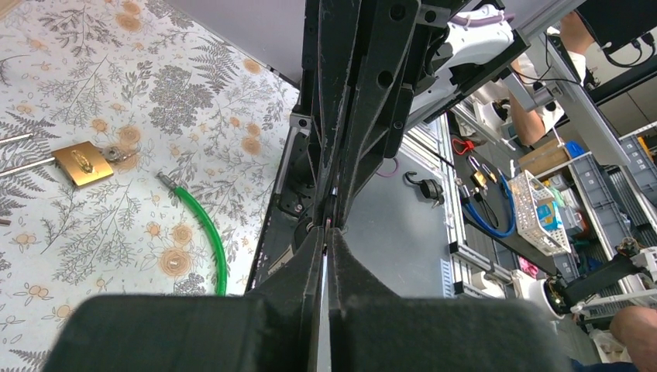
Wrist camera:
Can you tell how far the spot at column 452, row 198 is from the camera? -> 1012 mm
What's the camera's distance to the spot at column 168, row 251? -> 457 mm
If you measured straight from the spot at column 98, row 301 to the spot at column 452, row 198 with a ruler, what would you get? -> 1056 mm
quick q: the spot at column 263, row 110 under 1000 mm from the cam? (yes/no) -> yes
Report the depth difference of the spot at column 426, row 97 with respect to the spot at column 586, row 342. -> -2647 mm
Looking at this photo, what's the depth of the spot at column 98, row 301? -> 34 mm
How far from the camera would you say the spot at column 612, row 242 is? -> 3263 mm
